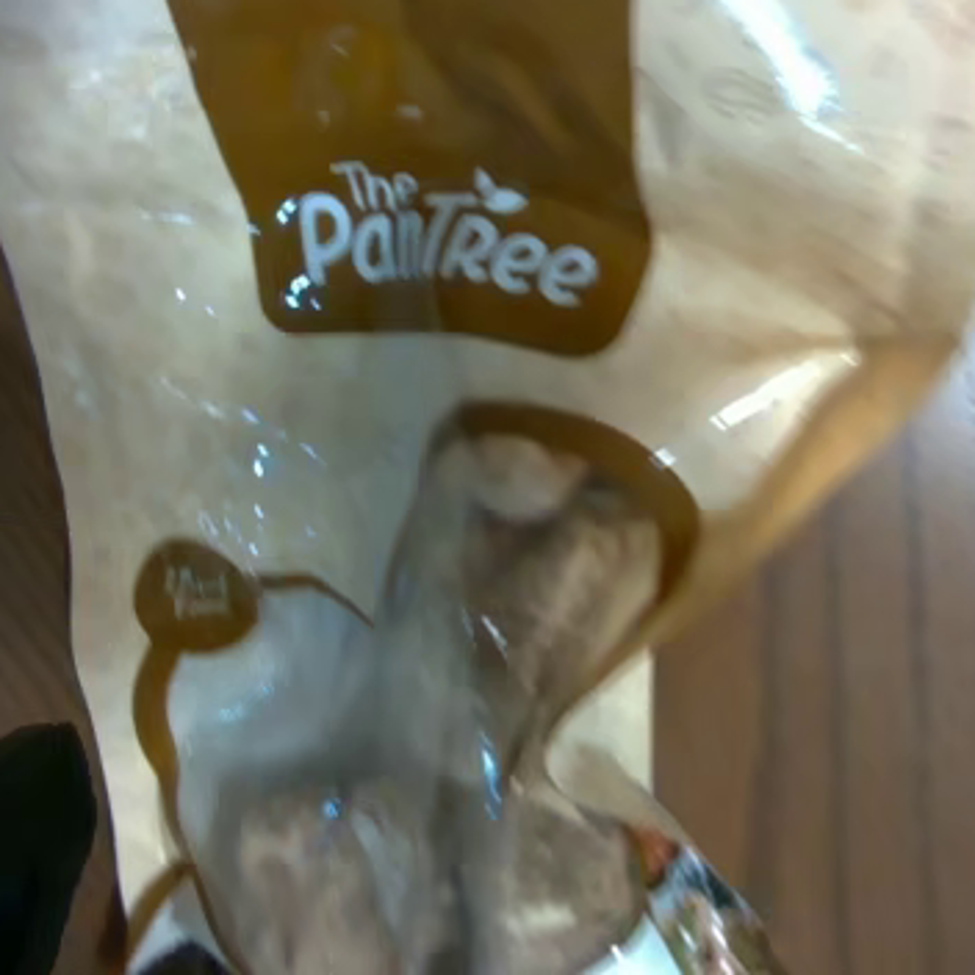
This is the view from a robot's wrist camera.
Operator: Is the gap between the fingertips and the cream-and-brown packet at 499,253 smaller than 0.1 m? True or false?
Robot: True.
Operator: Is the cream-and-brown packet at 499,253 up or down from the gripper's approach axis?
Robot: Up.
